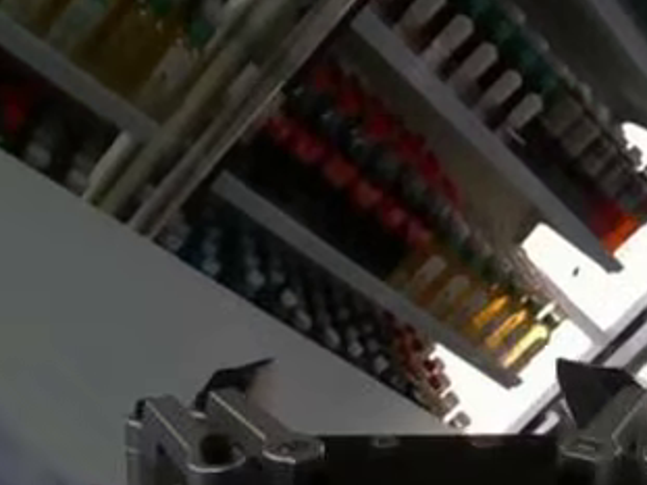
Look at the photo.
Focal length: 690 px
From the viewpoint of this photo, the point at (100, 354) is 0.44m away.
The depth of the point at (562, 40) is 1.54m.
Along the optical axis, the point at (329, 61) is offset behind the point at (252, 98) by 0.33m.
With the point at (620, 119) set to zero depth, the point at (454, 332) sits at -0.28m.
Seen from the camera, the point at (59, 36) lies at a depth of 1.01m.
